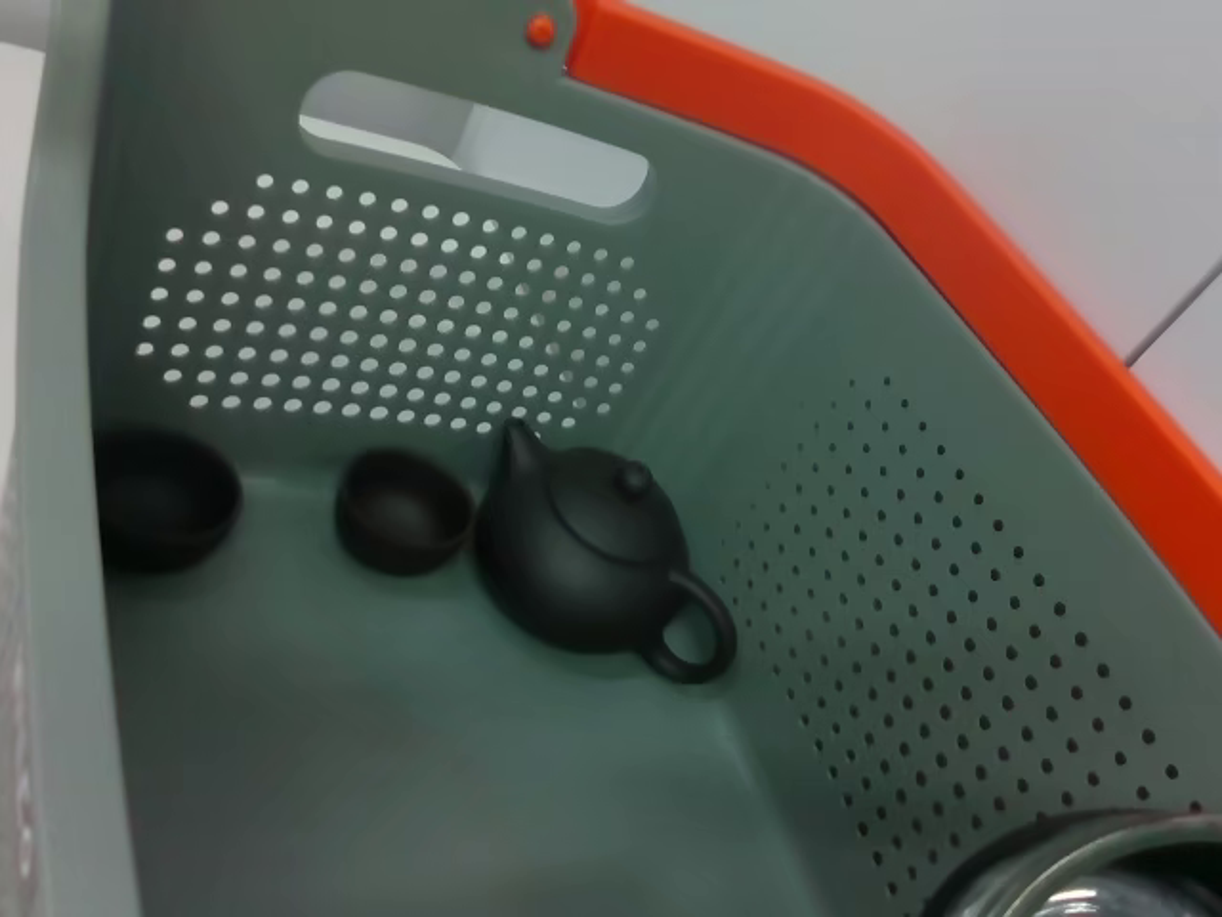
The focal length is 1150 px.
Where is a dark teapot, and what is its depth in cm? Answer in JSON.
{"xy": [579, 535], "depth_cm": 39.5}
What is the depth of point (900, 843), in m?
0.362
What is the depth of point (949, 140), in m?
0.380
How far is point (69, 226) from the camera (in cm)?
21.4
